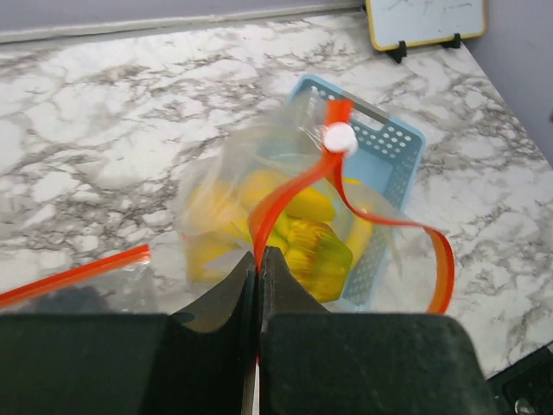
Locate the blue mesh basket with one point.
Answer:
(393, 147)

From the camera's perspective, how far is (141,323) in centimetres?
3.3

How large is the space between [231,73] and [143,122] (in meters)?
0.176

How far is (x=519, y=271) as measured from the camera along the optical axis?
543mm

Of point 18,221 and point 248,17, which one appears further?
point 248,17

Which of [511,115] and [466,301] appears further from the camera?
[511,115]

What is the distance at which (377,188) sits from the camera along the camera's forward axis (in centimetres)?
54.6

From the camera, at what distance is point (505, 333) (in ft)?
1.629

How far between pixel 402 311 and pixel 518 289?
0.210 metres

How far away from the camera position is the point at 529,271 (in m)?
0.547

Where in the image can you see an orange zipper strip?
(285, 195)

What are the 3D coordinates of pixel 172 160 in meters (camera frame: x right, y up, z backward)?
(-0.158, 0.076, -0.500)

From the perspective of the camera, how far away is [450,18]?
689 millimetres

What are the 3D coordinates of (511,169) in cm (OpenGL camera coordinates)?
(43.4, 7.9, -62.6)

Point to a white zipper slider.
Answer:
[339,137]

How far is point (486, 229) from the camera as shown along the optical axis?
562mm

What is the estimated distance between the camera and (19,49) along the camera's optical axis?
52.2 cm

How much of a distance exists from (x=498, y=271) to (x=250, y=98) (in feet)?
1.616

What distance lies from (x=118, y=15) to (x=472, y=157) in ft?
2.213

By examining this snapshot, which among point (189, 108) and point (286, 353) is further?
point (189, 108)
